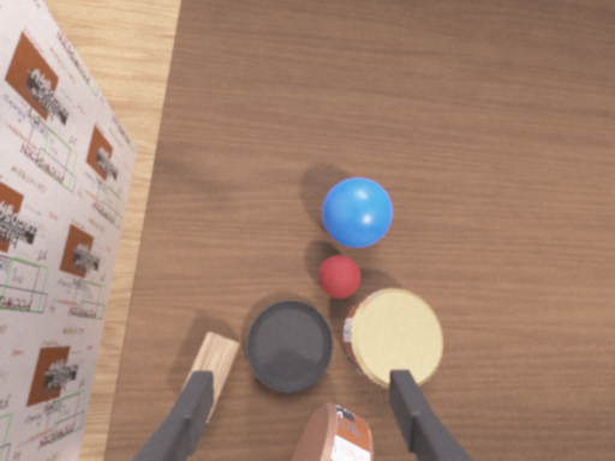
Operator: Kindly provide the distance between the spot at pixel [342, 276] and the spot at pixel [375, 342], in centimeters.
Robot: 6.2
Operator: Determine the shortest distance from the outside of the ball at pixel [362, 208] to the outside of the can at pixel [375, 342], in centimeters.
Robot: 4.3
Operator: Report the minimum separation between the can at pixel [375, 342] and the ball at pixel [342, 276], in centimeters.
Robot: 1.1
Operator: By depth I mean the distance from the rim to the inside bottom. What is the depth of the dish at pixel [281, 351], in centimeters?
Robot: 0.9
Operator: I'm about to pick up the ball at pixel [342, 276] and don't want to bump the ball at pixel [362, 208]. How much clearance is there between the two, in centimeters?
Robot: 1.1
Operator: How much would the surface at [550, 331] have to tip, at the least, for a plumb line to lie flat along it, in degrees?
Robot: 90
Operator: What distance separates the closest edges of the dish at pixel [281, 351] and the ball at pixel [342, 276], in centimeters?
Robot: 1.7
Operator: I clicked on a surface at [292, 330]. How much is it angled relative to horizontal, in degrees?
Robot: 0
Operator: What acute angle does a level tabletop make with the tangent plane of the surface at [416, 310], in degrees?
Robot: 0
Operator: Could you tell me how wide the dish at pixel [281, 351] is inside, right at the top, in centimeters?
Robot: 7.5
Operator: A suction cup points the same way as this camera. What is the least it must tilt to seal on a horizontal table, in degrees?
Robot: 20
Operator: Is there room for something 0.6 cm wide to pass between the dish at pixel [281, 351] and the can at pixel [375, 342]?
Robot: yes
